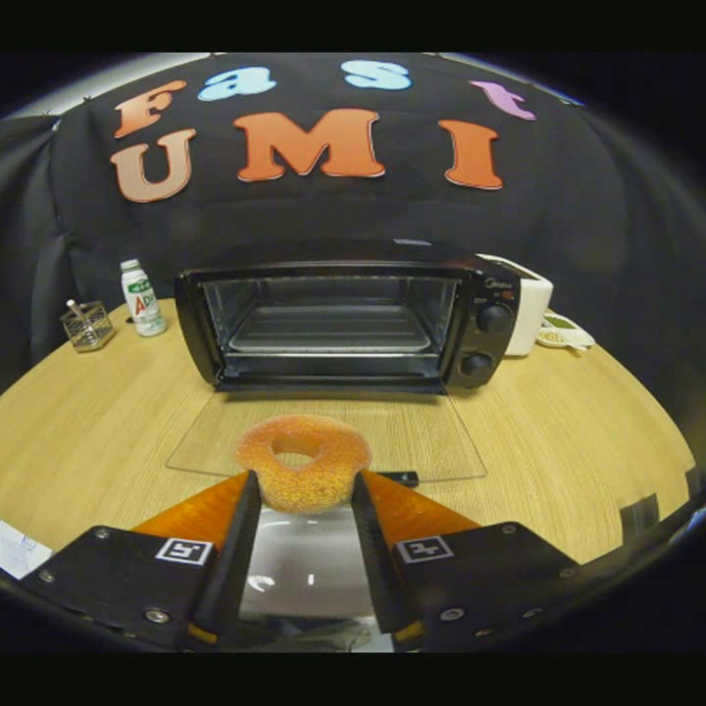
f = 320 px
viewer distance to the black toaster oven at pixel <313, 315>:
47.2 cm
the doughnut at pixel <309, 488> width (real):
6.5 cm
farther one between the small bottle at pixel <138, 292> and the doughnut at pixel <309, 488>:
The small bottle
